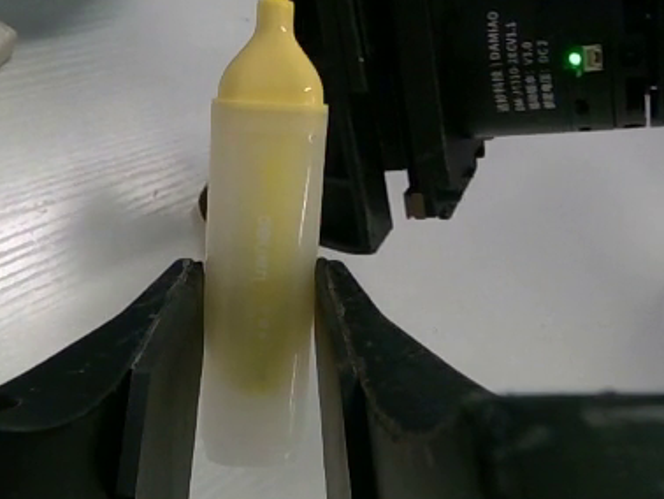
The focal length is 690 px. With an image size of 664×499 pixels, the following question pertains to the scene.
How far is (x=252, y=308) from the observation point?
0.141m

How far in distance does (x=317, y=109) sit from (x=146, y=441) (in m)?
0.075

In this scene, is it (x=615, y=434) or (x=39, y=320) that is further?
(x=39, y=320)

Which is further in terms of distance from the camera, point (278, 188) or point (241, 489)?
point (241, 489)

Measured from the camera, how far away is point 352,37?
18.8 cm

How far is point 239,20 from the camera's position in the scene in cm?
38.0

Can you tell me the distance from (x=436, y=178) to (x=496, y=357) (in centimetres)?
20.3

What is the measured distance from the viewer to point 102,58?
32.2cm

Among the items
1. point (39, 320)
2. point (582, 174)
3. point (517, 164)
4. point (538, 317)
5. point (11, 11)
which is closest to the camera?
point (39, 320)

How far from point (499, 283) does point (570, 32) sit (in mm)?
239

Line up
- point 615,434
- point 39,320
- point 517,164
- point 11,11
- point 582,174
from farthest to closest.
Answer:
point 582,174 → point 517,164 → point 11,11 → point 39,320 → point 615,434

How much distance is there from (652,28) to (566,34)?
0.021m

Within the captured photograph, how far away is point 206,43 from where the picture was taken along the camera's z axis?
36.0cm

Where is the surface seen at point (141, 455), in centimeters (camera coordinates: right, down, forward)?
(-2.2, 2.4, 8.0)

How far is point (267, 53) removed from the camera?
131mm

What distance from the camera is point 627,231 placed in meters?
0.501

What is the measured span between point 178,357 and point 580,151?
1.510 ft

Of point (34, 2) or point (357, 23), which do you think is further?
point (34, 2)

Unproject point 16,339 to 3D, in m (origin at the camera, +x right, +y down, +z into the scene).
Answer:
(-0.120, 0.034, 0.256)

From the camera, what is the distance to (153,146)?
1.048 ft

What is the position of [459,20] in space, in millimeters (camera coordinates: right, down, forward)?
(37, -66, 196)

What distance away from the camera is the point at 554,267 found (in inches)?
17.36

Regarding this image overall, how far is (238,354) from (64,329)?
151 millimetres
